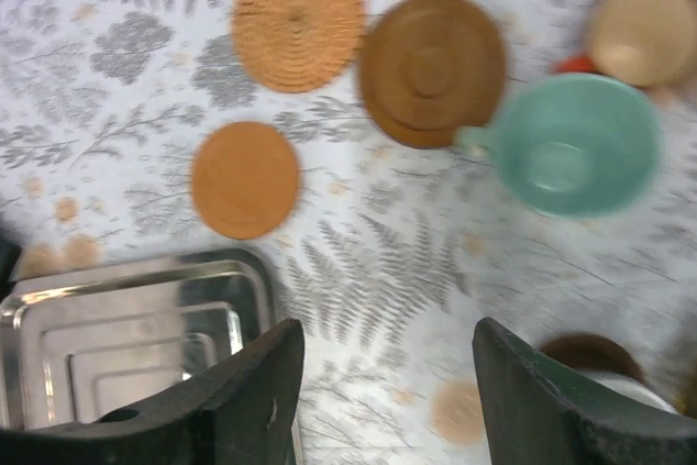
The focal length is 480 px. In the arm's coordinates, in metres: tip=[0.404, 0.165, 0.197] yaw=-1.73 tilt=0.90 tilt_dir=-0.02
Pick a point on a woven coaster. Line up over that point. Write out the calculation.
Woven coaster: at (297, 35)
Spot straight below the gripper: (437, 299)
Error right in the image ≈ -0.104 m
Error up in the image ≈ 0.200 m
Image right, in the arm's axes = (cos(yaw), sin(yaw)) = (cos(-1.73), sin(-1.73)) = (-0.159, -0.987)
Image up, in the arm's axes = (-sin(yaw), cos(yaw)) = (0.987, -0.159)
Move = error right × image right + error up × image up = -0.104 × (-0.159, -0.987) + 0.200 × (0.987, -0.159) = (0.214, 0.071) m
Goal = tip + move = (0.404, 0.165) + (0.214, 0.071) = (0.618, 0.236) m
Length of the move = √(0.214² + 0.071²) = 0.225 m
Already lined up (within 0.02 m)? 0.225 ≥ 0.02, so no
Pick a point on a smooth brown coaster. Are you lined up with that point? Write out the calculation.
Smooth brown coaster: at (244, 165)
Spot straight below the gripper: (437, 299)
Error right in the image ≈ -0.146 m
Error up in the image ≈ 0.102 m
Image right, in the arm's axes = (cos(yaw), sin(yaw)) = (cos(-1.73), sin(-1.73)) = (-0.159, -0.987)
Image up, in the arm's axes = (-sin(yaw), cos(yaw)) = (0.987, -0.159)
Move = error right × image right + error up × image up = -0.146 × (-0.159, -0.987) + 0.102 × (0.987, -0.159) = (0.124, 0.128) m
Goal = tip + move = (0.404, 0.165) + (0.124, 0.128) = (0.528, 0.293) m
Length of the move = √(0.124² + 0.128²) = 0.178 m
Lined up (within 0.02 m)? 0.178 ≥ 0.02, so no
